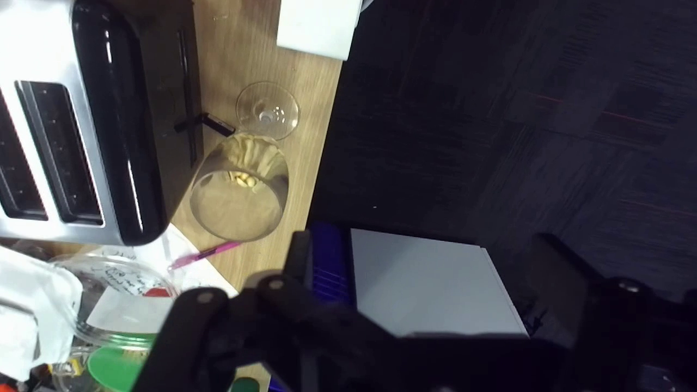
Nearer to camera: the white box at column 321, row 27, or the white cabinet at column 430, row 294?

The white box.

Estimate how far from the lens the pink pen at column 205, row 254 is. Give it in mm.

651 millimetres.

Judging from the image, how far is the white box at column 321, row 27 from the spot at column 307, row 348, in mm?

377 millimetres.

Kindly provide the distance between the white cabinet at column 430, row 294 and the pink pen at column 205, row 254. Give it in mm.

952 millimetres.

Distance of the black-and-silver toaster at column 122, row 125 from camera < 500 millimetres?

Yes.

Work out whether the paper sheet at column 190, row 275 or the spot at column 675, row 351 is the more distant one.

The paper sheet at column 190, row 275.

